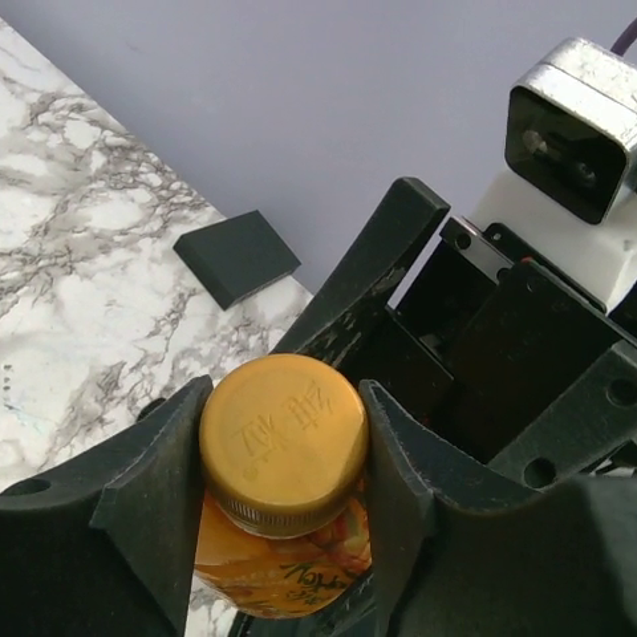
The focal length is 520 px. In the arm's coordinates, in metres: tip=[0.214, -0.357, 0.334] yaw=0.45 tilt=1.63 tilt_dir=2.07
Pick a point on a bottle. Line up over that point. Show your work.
Bottle: pixel (283, 547)
Spot straight below the gripper: (2, 631)
Gap right in the image ≈ 0.009 m
Gap up in the image ≈ -0.038 m (measured in the arm's xy plane; from this camera angle, the point appears above the landing spot)
Image right, in the arm's axes = (cos(yaw), sin(yaw)) = (cos(0.45), sin(0.45)) = (0.900, 0.435)
Image up, in the arm's axes = (-sin(yaw), cos(yaw)) = (-0.435, 0.900)
Move = gap right × image right + gap up × image up = 0.009 × (0.900, 0.435) + (-0.038) × (-0.435, 0.900) = (0.025, -0.030) m
Goal = tip + move = (0.214, -0.357) + (0.025, -0.030) = (0.239, -0.387) m
Length of the move = √(0.025² + (-0.030)²) = 0.039 m
Lined up to begin with (within 0.02 m)? 0.039 ≥ 0.02, so no
